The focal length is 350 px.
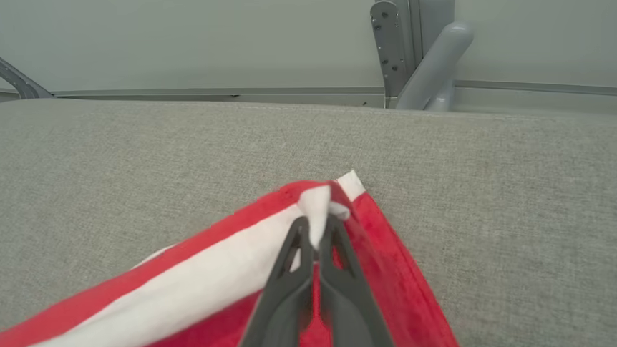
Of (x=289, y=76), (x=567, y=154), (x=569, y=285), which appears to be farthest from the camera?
(x=289, y=76)

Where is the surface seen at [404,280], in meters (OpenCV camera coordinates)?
(0.043, 0.047, 0.154)

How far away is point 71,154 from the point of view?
0.29m

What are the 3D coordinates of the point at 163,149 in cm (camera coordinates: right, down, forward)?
(-10.8, -1.7, 26.4)

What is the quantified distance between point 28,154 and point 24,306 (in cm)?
16.0

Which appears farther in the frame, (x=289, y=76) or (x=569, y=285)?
(x=289, y=76)

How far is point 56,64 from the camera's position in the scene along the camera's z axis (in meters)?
0.84

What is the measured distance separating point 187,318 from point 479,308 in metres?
0.13

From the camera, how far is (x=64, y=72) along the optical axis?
85.5 centimetres

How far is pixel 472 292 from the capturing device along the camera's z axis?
5.89 inches

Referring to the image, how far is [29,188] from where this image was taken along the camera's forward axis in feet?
0.94

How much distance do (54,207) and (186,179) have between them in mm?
115

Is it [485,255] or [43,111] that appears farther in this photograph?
[43,111]

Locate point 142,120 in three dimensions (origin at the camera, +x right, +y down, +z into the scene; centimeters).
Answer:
(-14.1, -4.5, 30.0)

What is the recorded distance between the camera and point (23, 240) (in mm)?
252

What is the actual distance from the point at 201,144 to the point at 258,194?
0.07 m

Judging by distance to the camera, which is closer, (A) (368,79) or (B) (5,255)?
(B) (5,255)

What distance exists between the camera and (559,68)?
0.46m

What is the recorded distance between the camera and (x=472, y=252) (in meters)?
0.16

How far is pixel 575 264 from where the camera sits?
145 millimetres

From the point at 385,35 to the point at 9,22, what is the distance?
2.570ft

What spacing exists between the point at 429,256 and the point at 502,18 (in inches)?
15.36

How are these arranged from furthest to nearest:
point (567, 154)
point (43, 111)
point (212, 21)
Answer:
point (212, 21) > point (43, 111) > point (567, 154)
